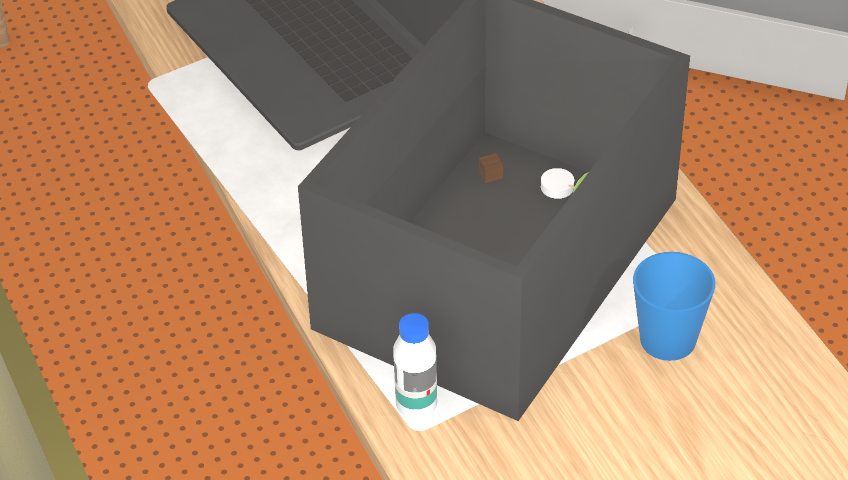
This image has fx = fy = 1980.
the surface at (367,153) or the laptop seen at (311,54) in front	surface at (367,153)
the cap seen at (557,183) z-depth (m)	2.31
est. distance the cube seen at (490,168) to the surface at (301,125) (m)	0.24
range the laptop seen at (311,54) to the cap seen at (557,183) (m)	0.38
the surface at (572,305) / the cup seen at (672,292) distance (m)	0.12
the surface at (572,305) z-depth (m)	2.10
